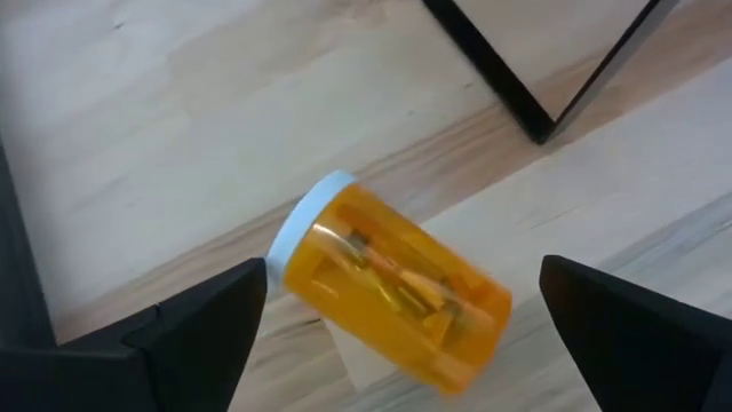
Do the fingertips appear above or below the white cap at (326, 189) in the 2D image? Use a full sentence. The fingertips appear below the white cap at (326, 189) in the 2D image.
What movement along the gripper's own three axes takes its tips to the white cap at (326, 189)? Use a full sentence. Expressed in the hand's own frame, the displacement to the white cap at (326, 189) is 24 mm left, 22 mm up and 14 mm forward.
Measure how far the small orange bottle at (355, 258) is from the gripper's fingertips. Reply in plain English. Straight-line range from the fingertips to the small orange bottle at (355, 258): 15 mm.
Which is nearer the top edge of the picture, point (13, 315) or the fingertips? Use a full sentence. The fingertips are nearer the top of the picture than point (13, 315).
